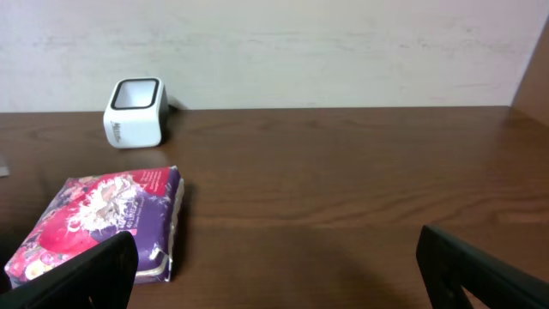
The distance between the lens and pixel (x=218, y=192) is 37.2 centimeters.
The estimated depth of pixel (x=184, y=15) from the camera is 52.0 centimeters.
The camera depth at pixel (x=66, y=230) is 24.1 centimeters.
Between pixel (x=184, y=15) and pixel (x=210, y=108), the distance is 18.8 centimeters.
In terms of distance to the camera, between pixel (x=272, y=144) and pixel (x=210, y=108) the larger belongs to pixel (x=210, y=108).
